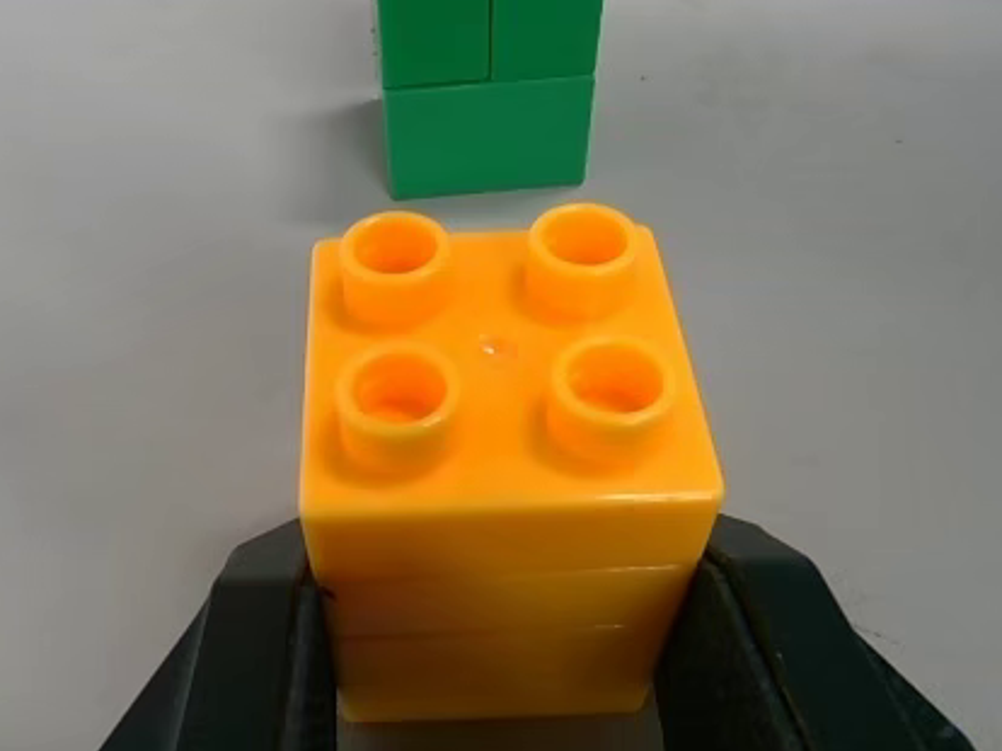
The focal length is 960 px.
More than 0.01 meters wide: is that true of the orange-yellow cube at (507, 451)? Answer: yes
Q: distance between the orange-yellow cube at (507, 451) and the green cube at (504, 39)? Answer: 0.091 meters
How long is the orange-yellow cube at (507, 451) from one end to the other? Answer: 0.047 meters
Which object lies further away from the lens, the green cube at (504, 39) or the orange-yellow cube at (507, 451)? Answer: the green cube
